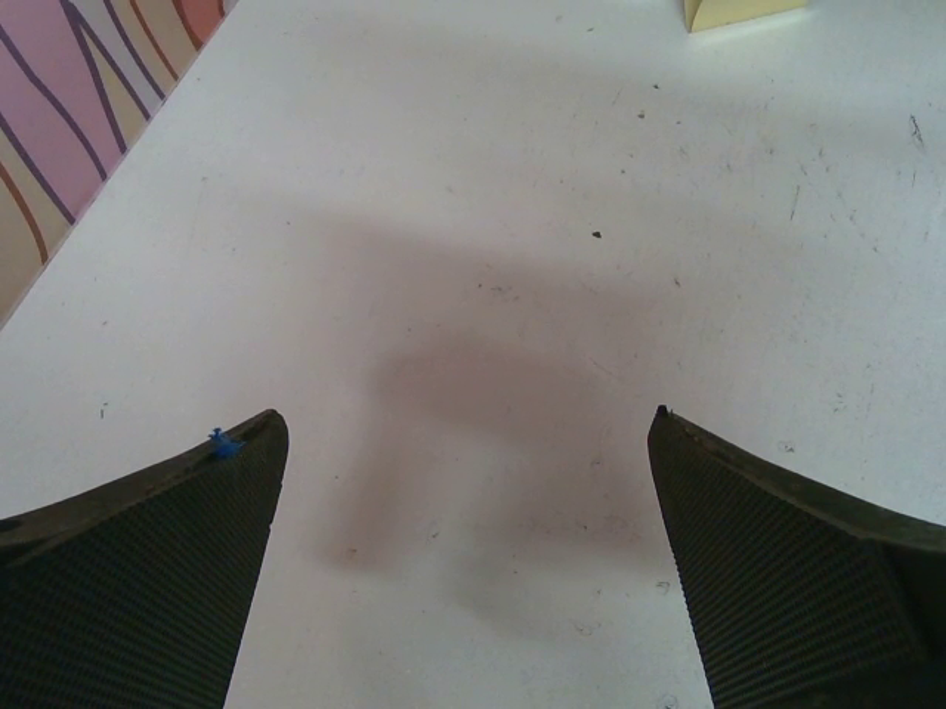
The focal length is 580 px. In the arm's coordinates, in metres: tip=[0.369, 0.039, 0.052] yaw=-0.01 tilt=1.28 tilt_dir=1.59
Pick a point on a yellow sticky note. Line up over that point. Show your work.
Yellow sticky note: at (704, 21)
Going straight down, the gripper lands at: (480, 461)
Error right in the picture ≈ 0.096 m
Error up in the picture ≈ 0.181 m
Picture right, in the arm's axes = (cos(yaw), sin(yaw)) = (cos(-0.01), sin(-0.01)) = (1.000, -0.010)
Picture up, in the arm's axes = (-sin(yaw), cos(yaw)) = (0.010, 1.000)
Move = error right · picture right + error up · picture up = 0.096 · (1.000, -0.010) + 0.181 · (0.010, 1.000) = (0.098, 0.180) m
Goal = tip + move = (0.369, 0.039) + (0.098, 0.180) = (0.467, 0.219) m
Length of the move = √(0.098² + 0.180²) = 0.205 m
Already lined up (within 0.02 m)? 0.205 ≥ 0.02, so no
